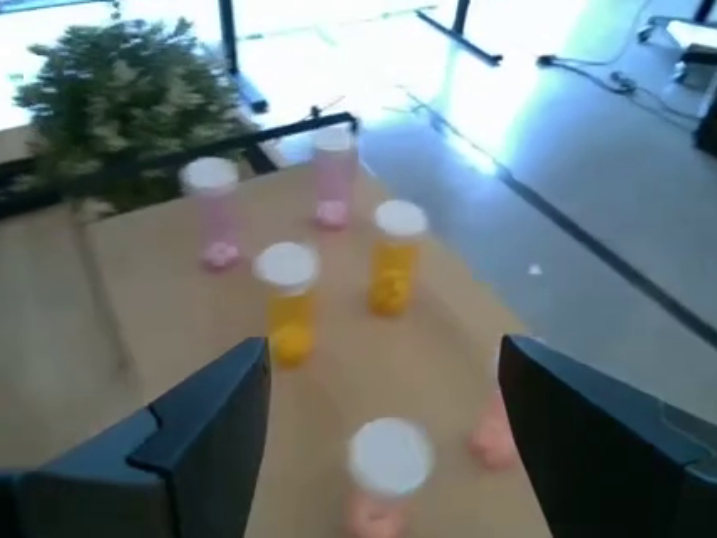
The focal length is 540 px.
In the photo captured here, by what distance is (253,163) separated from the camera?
1.375ft

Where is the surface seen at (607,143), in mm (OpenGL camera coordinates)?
(1096, 555, -2418)

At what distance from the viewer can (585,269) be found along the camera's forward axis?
180.9 centimetres

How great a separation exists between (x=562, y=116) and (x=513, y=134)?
0.33m

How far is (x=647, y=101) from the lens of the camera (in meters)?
2.74

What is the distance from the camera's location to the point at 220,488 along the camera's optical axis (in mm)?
75

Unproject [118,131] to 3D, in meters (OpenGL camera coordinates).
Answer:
(-0.171, 0.098, -0.380)

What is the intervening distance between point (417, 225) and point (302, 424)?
4.23 inches

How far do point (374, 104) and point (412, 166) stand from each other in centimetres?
50.7

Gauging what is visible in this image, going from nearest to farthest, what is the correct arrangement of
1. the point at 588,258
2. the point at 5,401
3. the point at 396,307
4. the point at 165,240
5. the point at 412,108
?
the point at 396,307 < the point at 165,240 < the point at 5,401 < the point at 588,258 < the point at 412,108

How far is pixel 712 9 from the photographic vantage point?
3420 mm

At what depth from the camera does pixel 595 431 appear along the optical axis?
2.91 inches

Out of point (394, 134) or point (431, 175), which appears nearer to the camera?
point (431, 175)

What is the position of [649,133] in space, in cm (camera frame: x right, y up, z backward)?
(132.7, 62.1, -250.5)

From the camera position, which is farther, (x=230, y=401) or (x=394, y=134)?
(x=394, y=134)

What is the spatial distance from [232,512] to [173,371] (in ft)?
0.65

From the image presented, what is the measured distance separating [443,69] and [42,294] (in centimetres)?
267.6

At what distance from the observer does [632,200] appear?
6.941ft

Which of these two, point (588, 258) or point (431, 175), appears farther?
point (431, 175)

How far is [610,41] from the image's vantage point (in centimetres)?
323.4

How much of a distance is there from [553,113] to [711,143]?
27.29 inches

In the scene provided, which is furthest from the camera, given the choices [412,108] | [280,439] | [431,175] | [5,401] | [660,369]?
[412,108]

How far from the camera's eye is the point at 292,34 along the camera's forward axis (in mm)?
2981
